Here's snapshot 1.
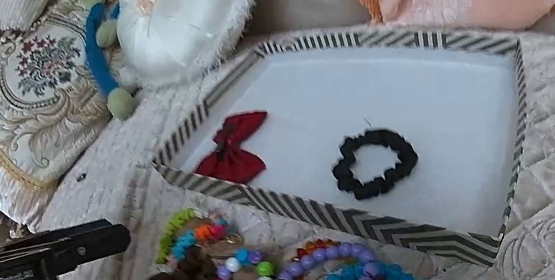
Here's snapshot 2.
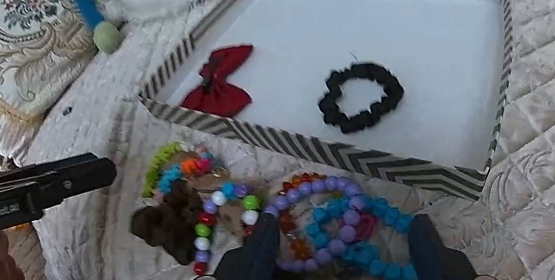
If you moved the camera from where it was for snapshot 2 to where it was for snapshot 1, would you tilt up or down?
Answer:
up
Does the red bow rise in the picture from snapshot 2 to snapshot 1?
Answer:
no
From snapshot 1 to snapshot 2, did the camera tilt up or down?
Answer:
down
